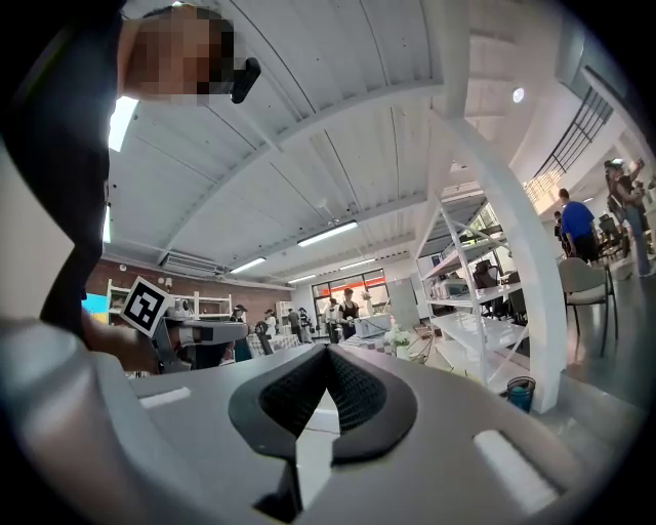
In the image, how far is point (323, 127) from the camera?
111.4 centimetres

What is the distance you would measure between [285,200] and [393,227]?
8.931 ft

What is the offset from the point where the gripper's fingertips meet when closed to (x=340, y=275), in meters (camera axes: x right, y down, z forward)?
(0.436, 0.230, 4.905)

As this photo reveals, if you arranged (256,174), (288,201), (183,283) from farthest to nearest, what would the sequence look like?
(183,283)
(288,201)
(256,174)

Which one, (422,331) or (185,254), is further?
(422,331)

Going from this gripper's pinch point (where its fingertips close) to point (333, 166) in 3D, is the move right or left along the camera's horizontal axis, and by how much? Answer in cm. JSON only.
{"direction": "right", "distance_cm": 8.5}

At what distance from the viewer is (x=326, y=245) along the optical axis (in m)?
4.042

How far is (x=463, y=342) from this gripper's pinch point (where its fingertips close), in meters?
1.821

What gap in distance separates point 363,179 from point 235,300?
505.8 centimetres

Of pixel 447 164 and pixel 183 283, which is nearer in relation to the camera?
pixel 447 164

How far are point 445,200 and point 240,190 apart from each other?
7.857 ft

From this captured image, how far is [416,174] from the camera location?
2.040 metres

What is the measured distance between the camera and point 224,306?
13.244 feet

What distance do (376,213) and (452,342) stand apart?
274.1cm

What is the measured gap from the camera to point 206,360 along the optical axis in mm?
199

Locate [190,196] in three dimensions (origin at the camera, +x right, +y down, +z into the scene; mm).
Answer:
(-1919, -983, 1633)

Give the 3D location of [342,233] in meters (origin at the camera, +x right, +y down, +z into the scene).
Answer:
(0.356, -0.782, 3.566)

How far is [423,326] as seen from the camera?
4.316 m

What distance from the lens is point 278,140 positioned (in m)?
1.218

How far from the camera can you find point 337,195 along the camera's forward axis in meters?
2.343

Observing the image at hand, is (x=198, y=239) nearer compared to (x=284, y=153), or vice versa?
(x=284, y=153)

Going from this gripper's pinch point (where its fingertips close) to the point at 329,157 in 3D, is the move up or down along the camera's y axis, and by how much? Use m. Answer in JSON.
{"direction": "up", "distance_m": 1.381}

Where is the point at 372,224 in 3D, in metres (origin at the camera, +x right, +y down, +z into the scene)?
(1.024, -0.971, 3.387)

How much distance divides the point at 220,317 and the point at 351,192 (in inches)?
179.95

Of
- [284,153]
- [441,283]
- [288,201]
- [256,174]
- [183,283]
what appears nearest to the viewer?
[284,153]

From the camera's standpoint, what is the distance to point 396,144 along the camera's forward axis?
1.529 meters

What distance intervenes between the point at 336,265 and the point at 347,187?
284.9 centimetres
